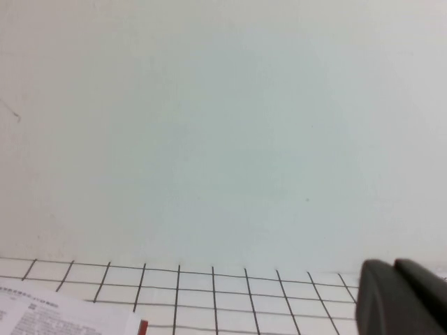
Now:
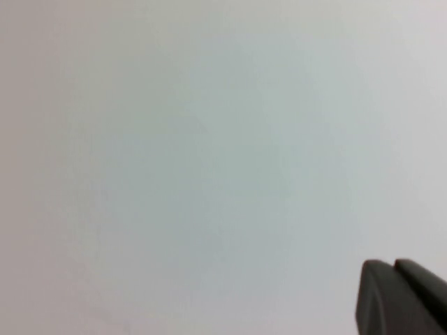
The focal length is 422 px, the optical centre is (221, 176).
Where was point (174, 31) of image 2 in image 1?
out of view
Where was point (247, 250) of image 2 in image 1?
[176, 38]
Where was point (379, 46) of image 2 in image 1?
out of view
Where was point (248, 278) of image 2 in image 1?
[169, 72]
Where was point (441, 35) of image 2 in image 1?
out of view
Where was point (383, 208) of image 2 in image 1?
[325, 36]
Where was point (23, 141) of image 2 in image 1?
out of view
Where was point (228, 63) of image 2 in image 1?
out of view
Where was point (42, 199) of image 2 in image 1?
out of view
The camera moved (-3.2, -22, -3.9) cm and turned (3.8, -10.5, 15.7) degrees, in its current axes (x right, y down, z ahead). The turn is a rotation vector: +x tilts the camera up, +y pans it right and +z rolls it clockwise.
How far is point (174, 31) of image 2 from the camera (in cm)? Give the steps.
Same point in image 1: out of view, so can't triangulate
Depth ≈ 49.2 cm
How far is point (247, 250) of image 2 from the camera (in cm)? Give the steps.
Same point in image 1: (176, 38)
Lens distortion: small
With the camera's turn undone = (176, 38) rotated by (-3.8, 10.5, -15.7) degrees = (222, 76)
Parallax in y = 76 - 250 = -174 px
Pixels from centre = 76 - 176 = -100 px
Depth = (focal length × move down - pixels from centre × move ahead) / parallax = (422 × (-22) - (-100) × (-3.9)) / (-174) = (-9284 - 390) / (-174) = -9674 / (-174) = 55.6 cm
